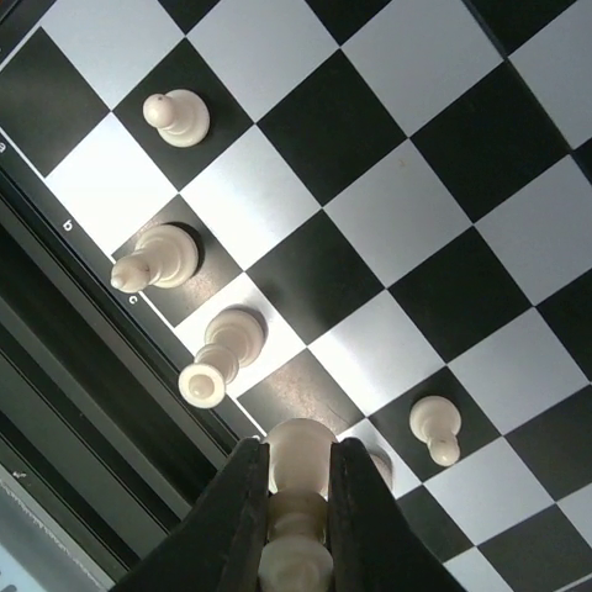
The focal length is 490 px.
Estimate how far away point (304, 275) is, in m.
0.151
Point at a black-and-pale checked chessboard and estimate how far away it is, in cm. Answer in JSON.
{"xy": [439, 188], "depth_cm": 14.0}
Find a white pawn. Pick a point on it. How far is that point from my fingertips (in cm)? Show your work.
Where the fingertips would meet: at (302, 466), depth ≈ 9.5 cm
White pawn: at (176, 114), depth ≈ 12.6 cm
Forward = object depth - fingertip depth = 12.6 - 9.5 = 3.1 cm
Right of the fingertips ≈ -3.2 cm
Down from the fingertips ≈ -8.1 cm
Straight-line distance = √(forward² + right² + down²) = √(3.1² + (-3.2)² + (-8.1)²) = 9.2 cm
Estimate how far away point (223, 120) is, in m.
0.143
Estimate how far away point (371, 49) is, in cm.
13.3
